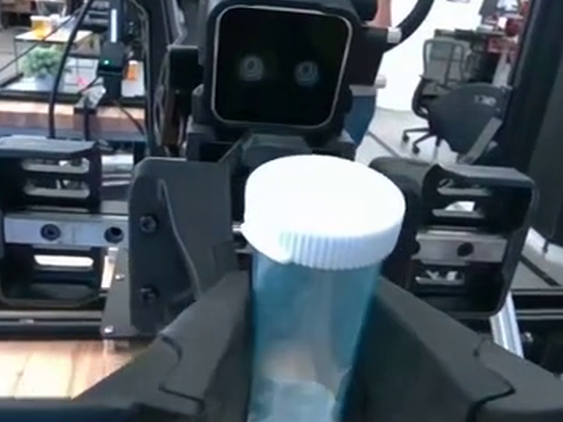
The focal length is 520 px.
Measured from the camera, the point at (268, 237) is 8.4 cm away.
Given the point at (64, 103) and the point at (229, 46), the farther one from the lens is the point at (64, 103).
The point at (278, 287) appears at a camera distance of 8.7 cm.
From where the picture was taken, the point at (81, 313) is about 55.8 cm away.
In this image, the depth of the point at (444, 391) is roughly 6.8 cm.
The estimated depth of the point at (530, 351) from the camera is 64.6 cm.
